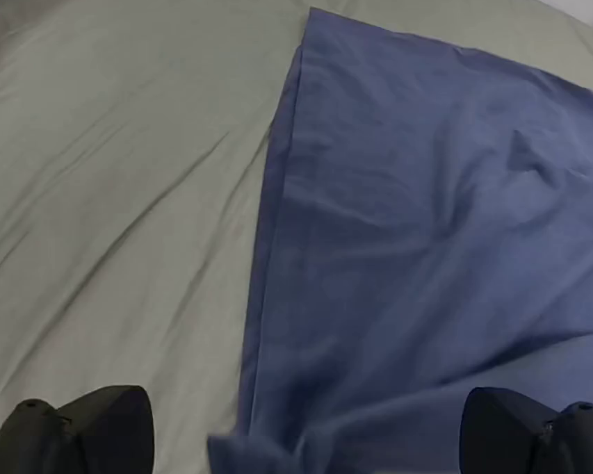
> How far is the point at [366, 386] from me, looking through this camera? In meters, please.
0.178
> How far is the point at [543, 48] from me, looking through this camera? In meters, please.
0.546
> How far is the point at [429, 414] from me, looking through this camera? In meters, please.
0.169
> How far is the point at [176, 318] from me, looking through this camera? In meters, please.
0.184
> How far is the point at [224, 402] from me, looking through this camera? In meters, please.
0.165
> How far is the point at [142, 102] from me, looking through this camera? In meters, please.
0.278
